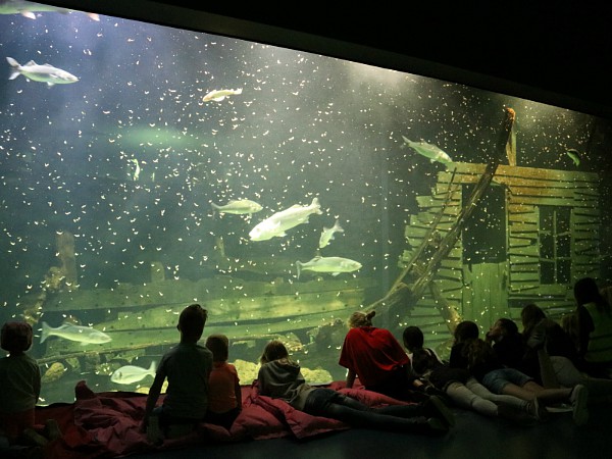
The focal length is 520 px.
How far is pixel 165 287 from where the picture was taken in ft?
35.9

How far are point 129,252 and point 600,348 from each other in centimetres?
1176

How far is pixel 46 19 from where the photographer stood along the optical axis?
1141 cm

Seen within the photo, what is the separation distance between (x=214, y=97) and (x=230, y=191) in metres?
5.25

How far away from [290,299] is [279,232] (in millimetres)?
2409

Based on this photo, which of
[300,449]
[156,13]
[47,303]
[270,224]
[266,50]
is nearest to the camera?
[300,449]

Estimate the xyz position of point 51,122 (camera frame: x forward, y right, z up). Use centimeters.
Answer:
(1381, -672, 282)

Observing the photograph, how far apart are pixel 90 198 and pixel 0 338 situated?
479 inches

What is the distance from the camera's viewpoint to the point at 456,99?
33.6 ft

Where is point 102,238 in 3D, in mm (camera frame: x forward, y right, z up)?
(19859, -7729, -329)

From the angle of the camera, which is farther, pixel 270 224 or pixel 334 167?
pixel 334 167

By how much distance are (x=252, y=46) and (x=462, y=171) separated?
19.2 feet

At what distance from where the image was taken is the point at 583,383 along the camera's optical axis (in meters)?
4.84

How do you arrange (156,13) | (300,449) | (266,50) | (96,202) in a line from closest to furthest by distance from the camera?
1. (300,449)
2. (156,13)
3. (266,50)
4. (96,202)

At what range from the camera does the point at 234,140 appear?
41.7 feet

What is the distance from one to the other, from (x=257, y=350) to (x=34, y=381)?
738 cm

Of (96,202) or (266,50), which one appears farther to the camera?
(96,202)

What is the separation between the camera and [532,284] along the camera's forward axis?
400 inches

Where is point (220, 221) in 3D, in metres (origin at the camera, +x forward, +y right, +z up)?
(17.02, -2.77, 0.25)

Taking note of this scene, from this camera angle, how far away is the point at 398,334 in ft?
33.8

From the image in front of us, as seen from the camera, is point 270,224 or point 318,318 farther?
point 318,318

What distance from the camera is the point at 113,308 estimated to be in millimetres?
9562

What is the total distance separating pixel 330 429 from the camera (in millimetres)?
3922
